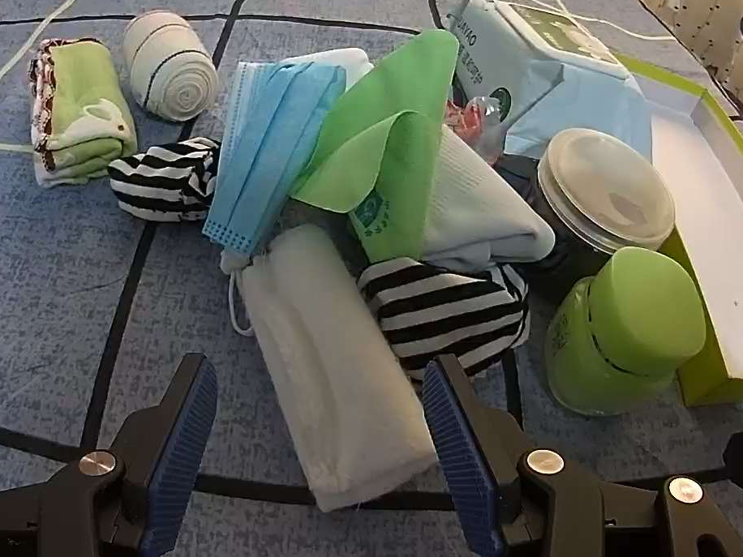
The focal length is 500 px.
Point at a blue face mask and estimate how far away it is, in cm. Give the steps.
Pixel: (270, 141)
Edges: (211, 238), (298, 64)
Size in the image = sqrt((298 - 211)**2 + (238 - 64)**2) = 195 px
True size ~ 7.8 cm
Distance from the camera = focal length * true size / size in the image = 500 * 7.8 / 195 = 20.0 cm
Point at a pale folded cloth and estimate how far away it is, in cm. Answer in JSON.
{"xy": [472, 204], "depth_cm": 18.7}
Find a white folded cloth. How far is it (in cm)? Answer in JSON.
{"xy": [341, 373], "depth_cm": 16.4}
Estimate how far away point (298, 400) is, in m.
0.166
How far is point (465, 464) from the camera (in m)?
0.084
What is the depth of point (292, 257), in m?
0.191
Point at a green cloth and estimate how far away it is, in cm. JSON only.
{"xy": [382, 156], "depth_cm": 17.4}
